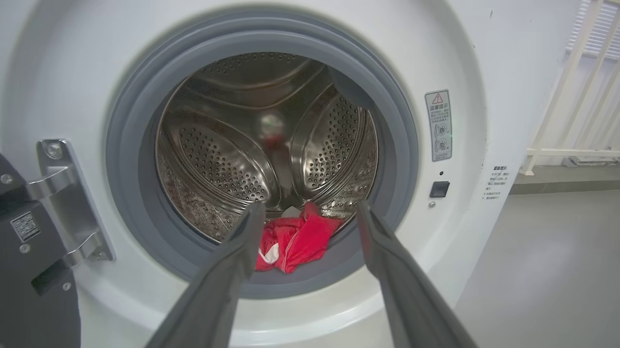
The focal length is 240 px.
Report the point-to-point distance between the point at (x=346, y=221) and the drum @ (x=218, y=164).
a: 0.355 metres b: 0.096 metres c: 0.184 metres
a

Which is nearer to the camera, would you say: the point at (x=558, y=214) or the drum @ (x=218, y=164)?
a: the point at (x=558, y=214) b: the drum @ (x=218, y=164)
b

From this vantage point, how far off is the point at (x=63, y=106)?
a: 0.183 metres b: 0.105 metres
a

